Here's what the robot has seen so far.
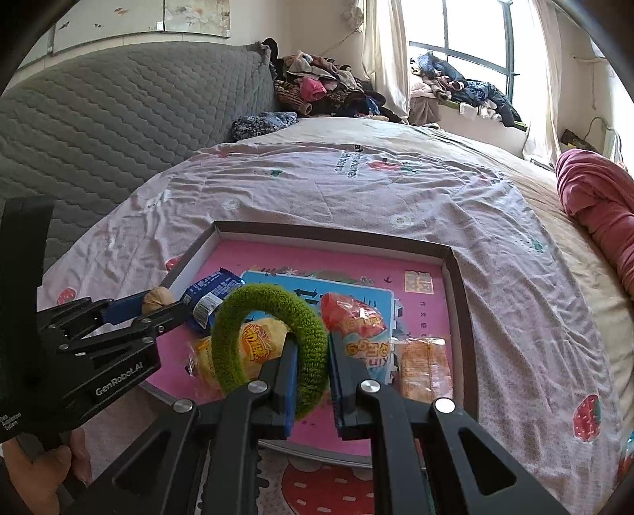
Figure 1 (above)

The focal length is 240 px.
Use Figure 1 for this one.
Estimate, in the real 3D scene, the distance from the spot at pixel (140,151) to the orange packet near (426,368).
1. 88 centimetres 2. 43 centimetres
1
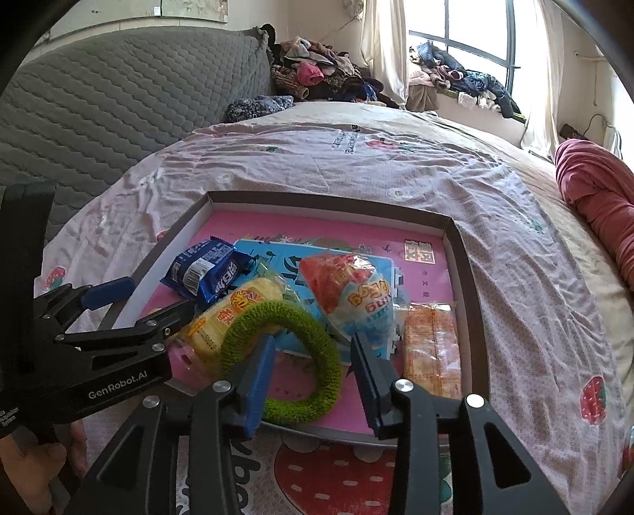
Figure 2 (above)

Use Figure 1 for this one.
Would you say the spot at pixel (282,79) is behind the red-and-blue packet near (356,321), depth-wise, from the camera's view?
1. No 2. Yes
2
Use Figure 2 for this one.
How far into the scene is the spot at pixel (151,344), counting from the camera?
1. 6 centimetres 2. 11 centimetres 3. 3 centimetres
2
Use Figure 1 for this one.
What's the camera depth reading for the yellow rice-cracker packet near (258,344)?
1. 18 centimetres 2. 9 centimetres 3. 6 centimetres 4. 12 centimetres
1
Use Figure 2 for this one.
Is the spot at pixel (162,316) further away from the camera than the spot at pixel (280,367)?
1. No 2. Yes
1
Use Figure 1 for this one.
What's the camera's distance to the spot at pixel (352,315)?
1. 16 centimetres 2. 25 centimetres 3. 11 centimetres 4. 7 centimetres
1
